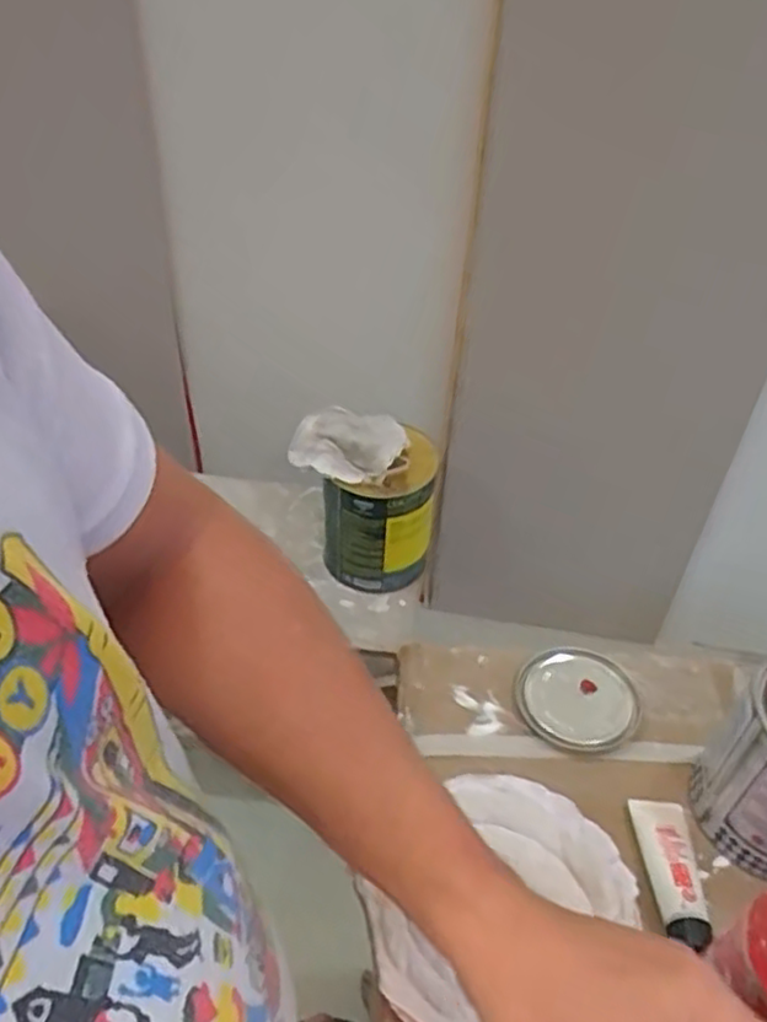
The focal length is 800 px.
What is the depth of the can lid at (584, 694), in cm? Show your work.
Edge pixels: (515, 702), (639, 702)
Physical size: about 9.9 cm
Size in pixels = 639 - 515 = 124 px
Distance from the camera = focal length * physical size / size in pixels = 800 * 9.9 / 124 = 63.9 cm
